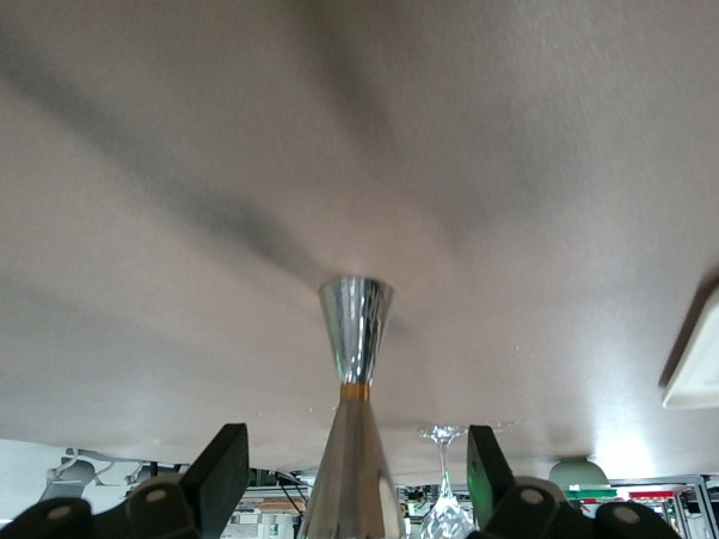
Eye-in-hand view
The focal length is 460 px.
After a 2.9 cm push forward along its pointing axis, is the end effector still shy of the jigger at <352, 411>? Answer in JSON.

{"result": true}

